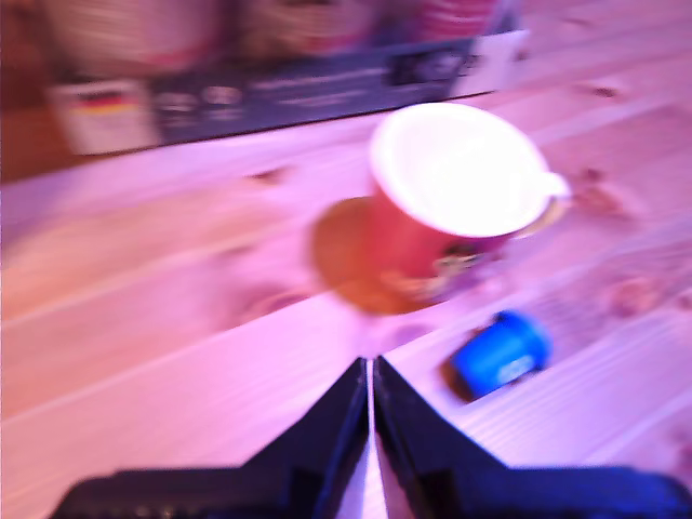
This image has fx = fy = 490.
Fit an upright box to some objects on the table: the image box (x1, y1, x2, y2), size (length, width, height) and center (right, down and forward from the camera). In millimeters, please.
- red mug: [367, 103, 571, 302], [96, 85, 85], [55, -26, 273] mm
- blue plastic bottle cap: [451, 310, 551, 398], [47, 33, 33], [79, 53, 259] mm

